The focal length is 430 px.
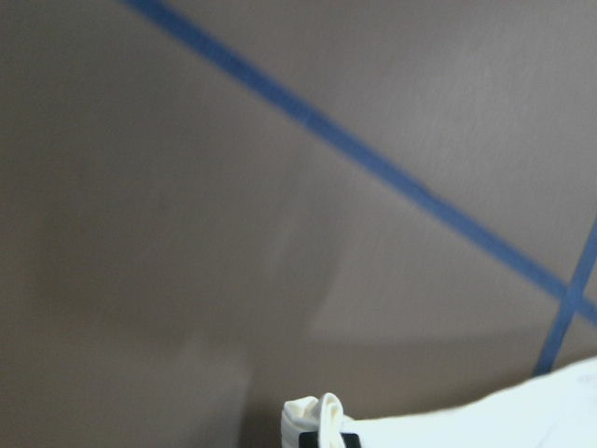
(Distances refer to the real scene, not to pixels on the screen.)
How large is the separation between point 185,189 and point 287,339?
0.085 m

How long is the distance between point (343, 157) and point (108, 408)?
0.157 meters

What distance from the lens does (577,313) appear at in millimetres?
247

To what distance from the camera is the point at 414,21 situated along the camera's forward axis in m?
0.225

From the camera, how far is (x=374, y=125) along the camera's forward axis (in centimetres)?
21.9

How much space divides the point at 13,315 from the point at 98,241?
0.148 ft

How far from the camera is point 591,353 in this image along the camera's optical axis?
249mm

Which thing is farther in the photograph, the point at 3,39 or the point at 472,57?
the point at 472,57

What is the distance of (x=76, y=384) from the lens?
186mm

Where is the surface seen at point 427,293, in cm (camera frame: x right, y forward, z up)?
(6.7, 22.5, -3.5)

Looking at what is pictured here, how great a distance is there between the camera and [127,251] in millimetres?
191

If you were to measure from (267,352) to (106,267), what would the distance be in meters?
0.082

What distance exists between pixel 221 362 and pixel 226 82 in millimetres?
130

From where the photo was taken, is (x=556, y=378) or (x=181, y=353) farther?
(x=556, y=378)

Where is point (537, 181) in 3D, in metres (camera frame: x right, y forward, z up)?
(0.133, 0.241, 0.025)

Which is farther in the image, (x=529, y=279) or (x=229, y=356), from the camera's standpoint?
(x=529, y=279)

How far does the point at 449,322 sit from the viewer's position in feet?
0.746

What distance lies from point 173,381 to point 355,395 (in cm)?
8.8

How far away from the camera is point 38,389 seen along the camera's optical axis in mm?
182

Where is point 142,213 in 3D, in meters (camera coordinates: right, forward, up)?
(-0.070, 0.193, 0.006)

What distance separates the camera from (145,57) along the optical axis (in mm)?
195
